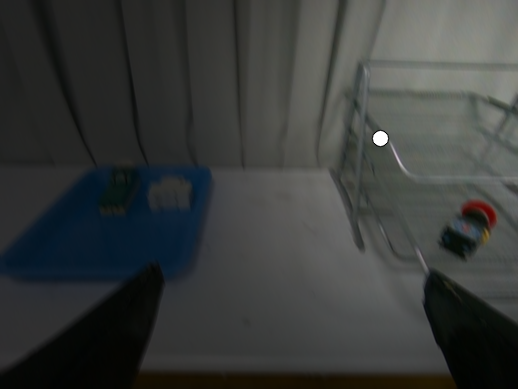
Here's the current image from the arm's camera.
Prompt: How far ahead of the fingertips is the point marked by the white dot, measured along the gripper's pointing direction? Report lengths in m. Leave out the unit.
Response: 0.337

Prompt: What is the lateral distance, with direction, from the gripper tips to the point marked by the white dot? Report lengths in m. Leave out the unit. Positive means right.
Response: 0.155

